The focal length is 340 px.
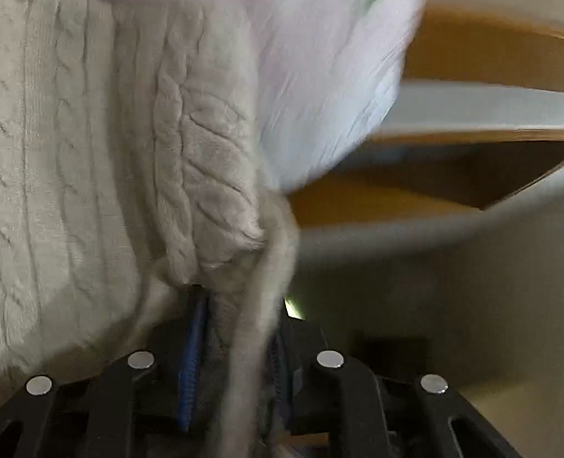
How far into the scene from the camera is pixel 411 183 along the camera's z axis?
1.741m

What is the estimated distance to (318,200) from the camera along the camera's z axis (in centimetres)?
169.7

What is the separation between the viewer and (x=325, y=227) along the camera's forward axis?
1.666 m

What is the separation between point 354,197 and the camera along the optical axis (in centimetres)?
170.5

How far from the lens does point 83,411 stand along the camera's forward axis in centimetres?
6.3

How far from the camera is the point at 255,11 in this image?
0.616ft

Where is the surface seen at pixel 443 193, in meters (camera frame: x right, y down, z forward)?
(0.891, -0.184, 1.718)

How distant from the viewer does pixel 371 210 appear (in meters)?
1.683

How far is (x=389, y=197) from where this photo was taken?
5.612 ft

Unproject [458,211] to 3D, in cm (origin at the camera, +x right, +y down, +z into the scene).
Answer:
(96.7, -8.1, 167.8)

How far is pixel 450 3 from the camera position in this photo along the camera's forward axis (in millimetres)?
343
